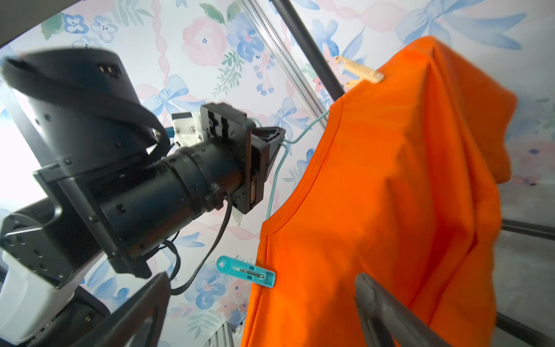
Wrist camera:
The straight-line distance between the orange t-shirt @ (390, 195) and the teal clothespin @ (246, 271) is 6 inches.
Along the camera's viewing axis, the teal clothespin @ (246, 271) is 7 inches out.
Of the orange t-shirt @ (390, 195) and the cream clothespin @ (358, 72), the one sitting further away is the cream clothespin.
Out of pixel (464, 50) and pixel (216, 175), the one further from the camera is pixel (464, 50).
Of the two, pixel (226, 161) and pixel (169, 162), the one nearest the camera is pixel (169, 162).
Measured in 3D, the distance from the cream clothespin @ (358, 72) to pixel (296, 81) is 20 inches.
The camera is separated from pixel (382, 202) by 7 inches.
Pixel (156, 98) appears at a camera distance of 23 inches.
